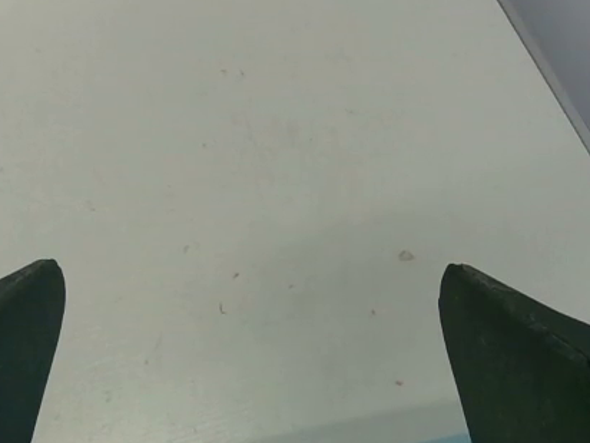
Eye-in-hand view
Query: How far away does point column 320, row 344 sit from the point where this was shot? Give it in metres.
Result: Roughly 0.456 m from the viewpoint.
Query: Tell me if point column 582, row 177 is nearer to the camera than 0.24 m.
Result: Nope
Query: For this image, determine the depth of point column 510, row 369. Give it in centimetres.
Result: Point column 510, row 369 sits about 11.1 cm away.
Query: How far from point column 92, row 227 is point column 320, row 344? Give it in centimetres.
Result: Looks like 20.3 cm.
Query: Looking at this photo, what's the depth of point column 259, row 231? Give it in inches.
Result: About 19.5 in.
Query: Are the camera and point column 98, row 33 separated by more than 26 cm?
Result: Yep
